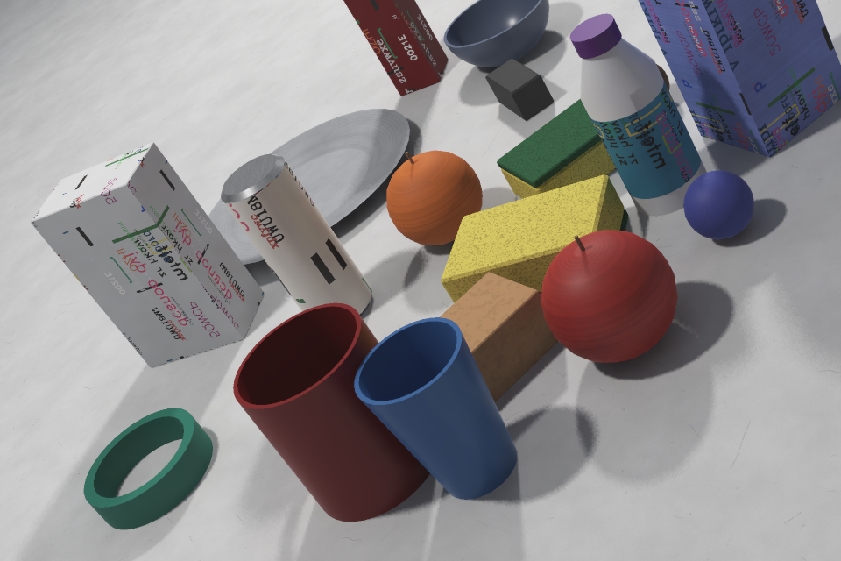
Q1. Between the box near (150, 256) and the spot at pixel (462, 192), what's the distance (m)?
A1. 0.245

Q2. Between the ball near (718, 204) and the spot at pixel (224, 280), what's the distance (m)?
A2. 0.414

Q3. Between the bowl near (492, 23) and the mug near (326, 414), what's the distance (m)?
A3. 0.598

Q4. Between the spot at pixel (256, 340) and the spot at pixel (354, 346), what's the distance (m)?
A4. 0.293

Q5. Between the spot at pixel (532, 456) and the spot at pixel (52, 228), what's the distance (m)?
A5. 0.446

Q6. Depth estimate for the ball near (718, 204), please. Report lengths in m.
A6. 0.767

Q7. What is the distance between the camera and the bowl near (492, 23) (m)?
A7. 1.205

